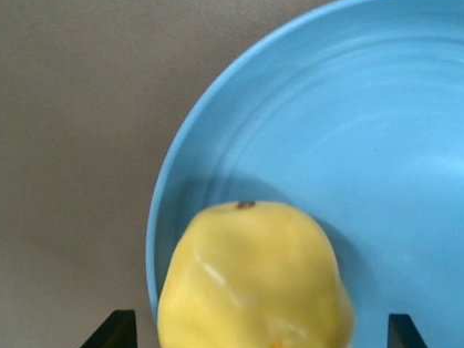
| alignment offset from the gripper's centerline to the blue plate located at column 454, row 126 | 7.2 cm right, 7.5 cm up |
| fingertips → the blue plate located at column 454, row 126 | 10.4 cm |
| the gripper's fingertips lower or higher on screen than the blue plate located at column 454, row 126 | lower |
